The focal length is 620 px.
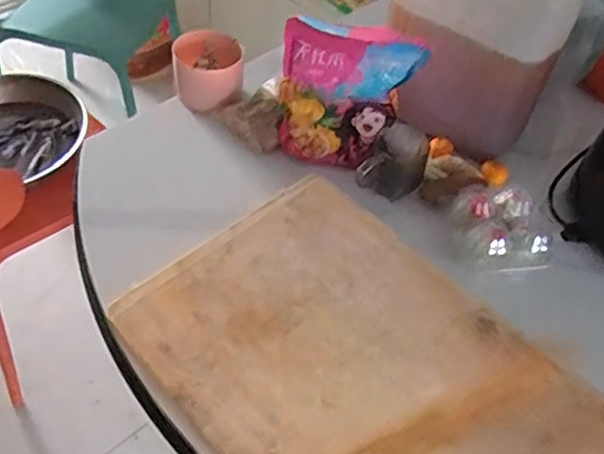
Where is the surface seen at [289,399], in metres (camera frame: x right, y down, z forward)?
(-0.013, 0.173, 0.625)

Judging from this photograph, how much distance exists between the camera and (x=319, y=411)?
61.9cm

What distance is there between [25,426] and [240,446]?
37.56 inches

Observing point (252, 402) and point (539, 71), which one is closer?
point (252, 402)

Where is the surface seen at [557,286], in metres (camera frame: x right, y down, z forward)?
(0.315, 0.074, 0.764)

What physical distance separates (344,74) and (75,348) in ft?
3.055

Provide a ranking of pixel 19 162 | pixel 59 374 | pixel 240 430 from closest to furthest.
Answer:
1. pixel 240 430
2. pixel 19 162
3. pixel 59 374

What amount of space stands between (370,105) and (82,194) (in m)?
0.390

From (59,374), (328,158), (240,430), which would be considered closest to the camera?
(240,430)

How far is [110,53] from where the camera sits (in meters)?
1.500

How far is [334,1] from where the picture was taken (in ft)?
5.018

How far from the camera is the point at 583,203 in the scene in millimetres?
806

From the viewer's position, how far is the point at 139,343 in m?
0.649

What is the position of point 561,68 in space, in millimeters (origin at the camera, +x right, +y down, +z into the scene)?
(384, -233, 916)

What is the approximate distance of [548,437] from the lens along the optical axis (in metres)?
0.619

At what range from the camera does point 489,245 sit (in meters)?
0.732

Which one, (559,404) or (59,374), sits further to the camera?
(59,374)

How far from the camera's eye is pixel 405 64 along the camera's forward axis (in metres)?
0.733

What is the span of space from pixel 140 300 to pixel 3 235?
0.533m

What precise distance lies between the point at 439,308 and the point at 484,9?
36.9 centimetres

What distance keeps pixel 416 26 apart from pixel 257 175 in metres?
0.284

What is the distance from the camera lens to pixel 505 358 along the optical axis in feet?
2.210

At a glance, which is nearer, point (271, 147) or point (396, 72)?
point (396, 72)
